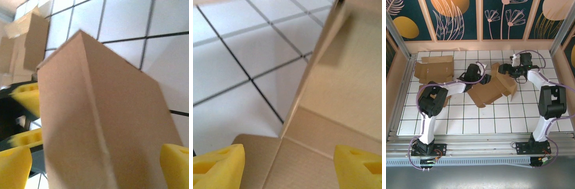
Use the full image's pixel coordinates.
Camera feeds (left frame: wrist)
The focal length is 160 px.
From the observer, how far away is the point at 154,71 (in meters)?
0.216

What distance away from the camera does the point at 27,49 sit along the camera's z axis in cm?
38.4

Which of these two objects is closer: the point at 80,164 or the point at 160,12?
the point at 80,164

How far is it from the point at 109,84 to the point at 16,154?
6.6 centimetres

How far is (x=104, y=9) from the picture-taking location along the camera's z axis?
0.297m

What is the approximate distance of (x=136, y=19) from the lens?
247 millimetres

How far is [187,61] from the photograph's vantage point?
19.0 cm

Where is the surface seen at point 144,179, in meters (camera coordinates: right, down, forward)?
(0.028, 0.047, 0.086)

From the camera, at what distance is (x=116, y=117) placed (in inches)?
3.58

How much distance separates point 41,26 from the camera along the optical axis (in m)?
0.409

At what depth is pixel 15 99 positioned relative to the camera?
0.633 ft

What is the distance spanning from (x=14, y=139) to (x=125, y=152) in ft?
0.378

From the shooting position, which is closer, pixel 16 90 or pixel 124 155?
pixel 124 155

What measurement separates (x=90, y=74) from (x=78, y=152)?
0.043 metres

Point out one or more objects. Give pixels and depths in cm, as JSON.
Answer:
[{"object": "raised panel", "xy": [95, 110], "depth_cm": 8.0}]

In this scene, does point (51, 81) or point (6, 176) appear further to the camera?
point (51, 81)

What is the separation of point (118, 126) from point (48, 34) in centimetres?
41.4

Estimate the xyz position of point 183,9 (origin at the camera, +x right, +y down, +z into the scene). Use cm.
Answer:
(11.5, -10.8, 20.1)
